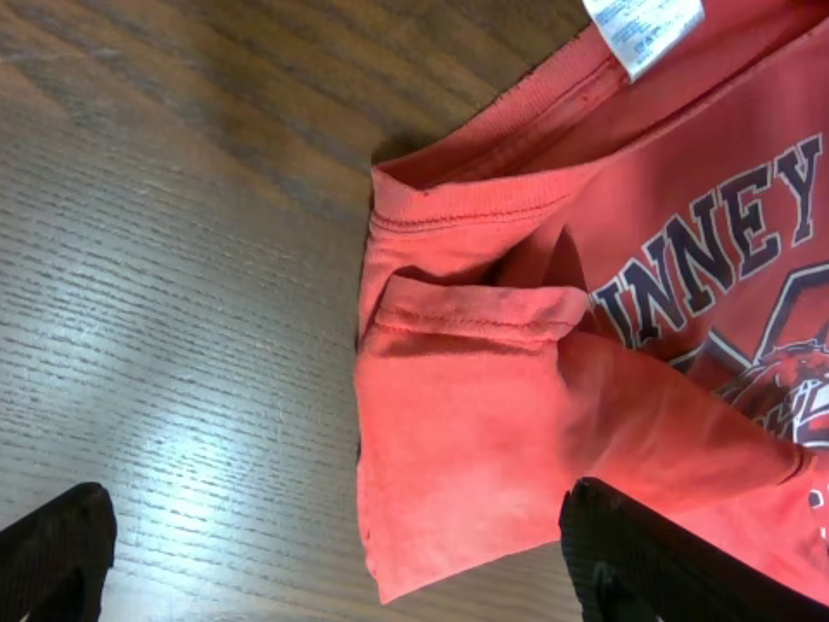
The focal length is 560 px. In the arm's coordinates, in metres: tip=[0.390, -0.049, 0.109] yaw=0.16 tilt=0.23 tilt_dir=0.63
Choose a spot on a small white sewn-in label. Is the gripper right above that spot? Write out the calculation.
Small white sewn-in label: at (643, 26)
Going straight down, the gripper lands at: (271, 292)
Error right in the picture: about 0.130 m
Error up in the picture: about 0.092 m
Picture right, in the arm's axes = (cos(yaw), sin(yaw)) = (cos(0.16), sin(0.16)) = (0.987, 0.159)
Picture up, in the arm's axes = (-sin(yaw), cos(yaw)) = (-0.159, 0.987)
Move = error right * picture right + error up * picture up = 0.130 * (0.987, 0.159) + 0.092 * (-0.159, 0.987) = (0.114, 0.111) m
Goal = tip + move = (0.390, -0.049) + (0.114, 0.111) = (0.504, 0.062) m
Length of the move = sqrt(0.114^2 + 0.111^2) = 0.159 m
Lined up (within 0.02 m)? 0.159 >= 0.02, so no
